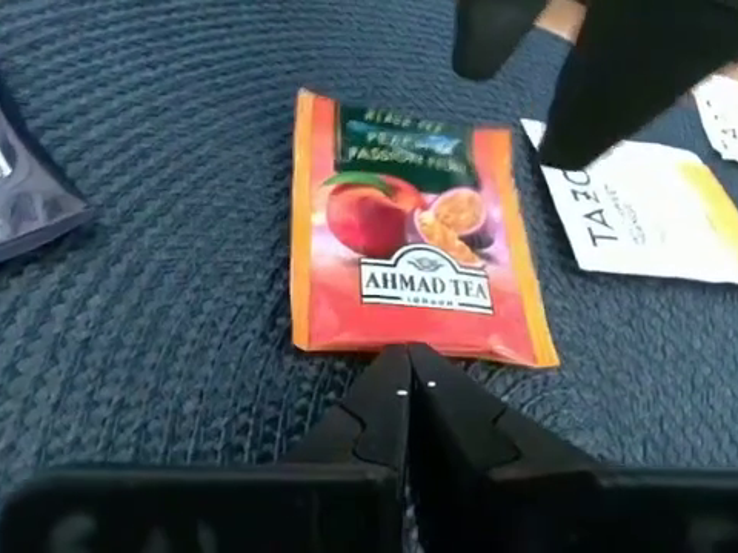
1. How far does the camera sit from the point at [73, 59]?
~5.2in
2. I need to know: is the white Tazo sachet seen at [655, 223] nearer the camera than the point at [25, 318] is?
Nope
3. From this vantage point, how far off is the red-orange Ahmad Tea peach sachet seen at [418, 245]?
~5.0in
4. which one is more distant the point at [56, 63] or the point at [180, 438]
The point at [56, 63]
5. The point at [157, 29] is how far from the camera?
~5.9in
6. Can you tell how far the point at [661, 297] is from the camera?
~6.0in
